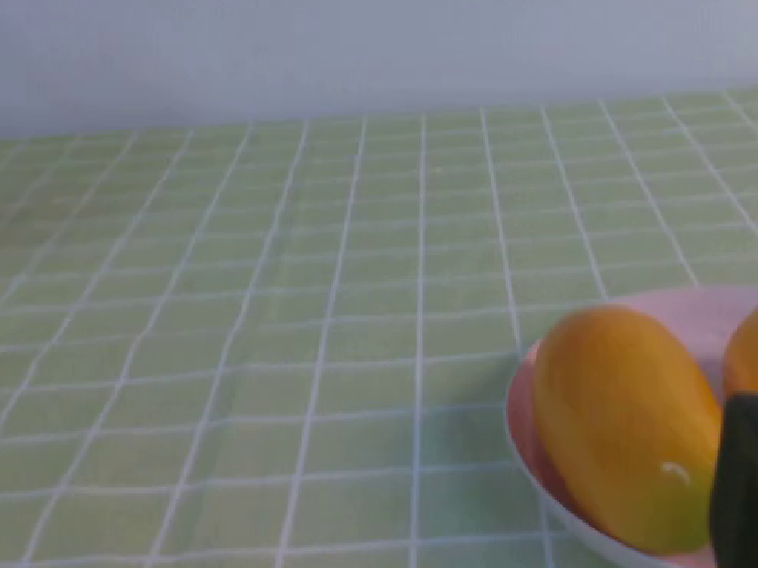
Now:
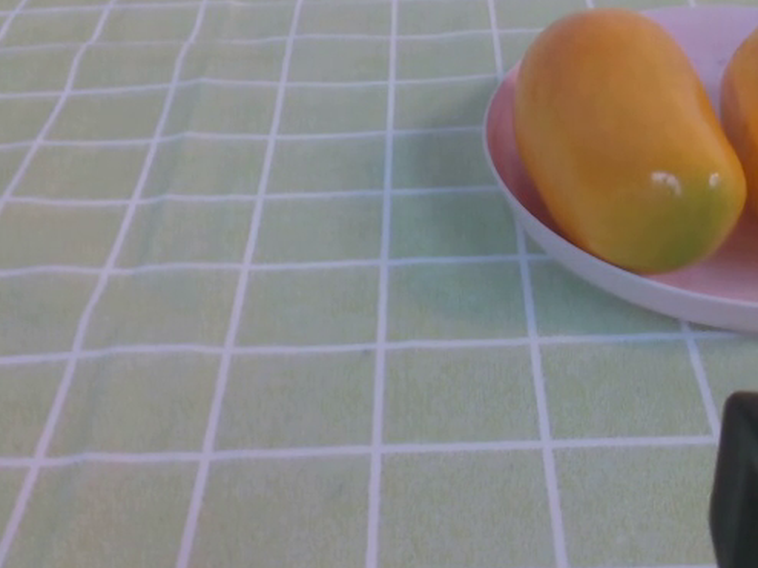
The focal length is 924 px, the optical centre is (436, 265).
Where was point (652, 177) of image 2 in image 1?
[663, 467]
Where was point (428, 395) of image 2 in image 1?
out of view
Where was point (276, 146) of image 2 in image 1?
[313, 427]
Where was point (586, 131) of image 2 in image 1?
[596, 416]
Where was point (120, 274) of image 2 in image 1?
[163, 561]
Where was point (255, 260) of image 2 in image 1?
[291, 543]
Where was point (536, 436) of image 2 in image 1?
out of view
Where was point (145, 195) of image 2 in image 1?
[189, 481]
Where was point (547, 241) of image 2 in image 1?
[568, 520]
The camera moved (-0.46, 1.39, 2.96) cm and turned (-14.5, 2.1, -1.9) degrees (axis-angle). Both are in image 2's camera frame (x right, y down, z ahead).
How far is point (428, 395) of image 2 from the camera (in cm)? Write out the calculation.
Same point in image 1: out of view, so can't triangulate
Depth ≈ 27.6 cm
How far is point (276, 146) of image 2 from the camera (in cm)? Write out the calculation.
Same point in image 1: (313, 427)
Lens distortion: small
Corrected for the turn = (313, 427) rotated by (14.5, -2.1, 1.9) degrees = (278, 187)
Parallax in y = 187 - 146 = 41 px
Pixels from centre = 187 - 265 = -78 px
Depth = (focal length * move down - pixels from centre * move ahead) / parallax = (924 * 1.39 - (-78) * 2.96) / 41 = (1284.36 - (-230.88)) / 41 = 1515.24 / 41 = 37.0 cm
